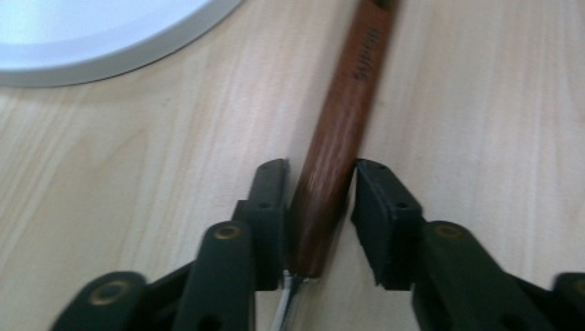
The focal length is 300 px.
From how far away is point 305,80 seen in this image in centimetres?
12.4

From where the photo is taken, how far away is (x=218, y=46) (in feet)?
0.416

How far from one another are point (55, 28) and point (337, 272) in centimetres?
14.3

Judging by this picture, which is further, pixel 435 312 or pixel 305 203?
pixel 305 203

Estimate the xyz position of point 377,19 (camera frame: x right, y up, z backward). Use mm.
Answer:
(34, 58, -119)

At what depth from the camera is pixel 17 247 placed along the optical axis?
11.1cm

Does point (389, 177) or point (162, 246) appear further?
point (162, 246)

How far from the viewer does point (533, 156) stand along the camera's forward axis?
117 millimetres

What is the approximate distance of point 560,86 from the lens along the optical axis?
12.3cm

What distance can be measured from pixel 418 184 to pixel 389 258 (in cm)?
5.1

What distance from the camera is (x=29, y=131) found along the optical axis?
0.119 m

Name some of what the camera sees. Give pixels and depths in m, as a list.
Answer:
- metal shaft (286, 305): 0.107 m
- handle (352, 90): 0.112 m

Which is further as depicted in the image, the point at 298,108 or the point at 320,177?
the point at 298,108

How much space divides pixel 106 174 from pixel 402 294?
12.0cm

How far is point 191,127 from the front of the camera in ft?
0.393

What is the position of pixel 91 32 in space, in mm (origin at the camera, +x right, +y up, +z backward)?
(-78, 52, -115)

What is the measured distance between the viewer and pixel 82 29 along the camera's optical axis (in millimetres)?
115

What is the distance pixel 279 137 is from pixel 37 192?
0.096 meters
